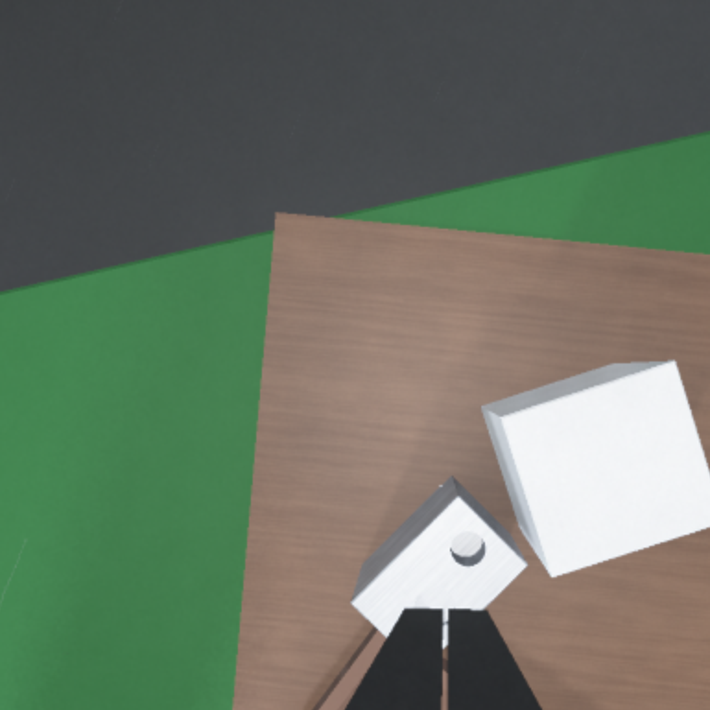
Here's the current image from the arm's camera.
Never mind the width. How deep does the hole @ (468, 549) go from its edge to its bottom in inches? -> 0.6
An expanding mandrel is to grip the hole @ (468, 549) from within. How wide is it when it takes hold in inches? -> 0.6
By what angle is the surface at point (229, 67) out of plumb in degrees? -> 90
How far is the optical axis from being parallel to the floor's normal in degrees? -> 5
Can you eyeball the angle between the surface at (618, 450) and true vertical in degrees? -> 90
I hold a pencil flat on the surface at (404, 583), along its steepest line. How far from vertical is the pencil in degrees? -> 90
